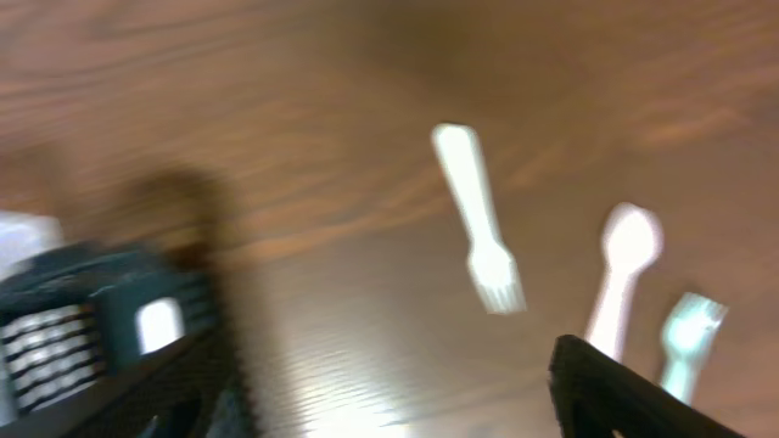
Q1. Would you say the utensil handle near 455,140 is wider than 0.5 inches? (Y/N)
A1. Y.

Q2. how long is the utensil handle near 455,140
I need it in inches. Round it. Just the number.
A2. 4

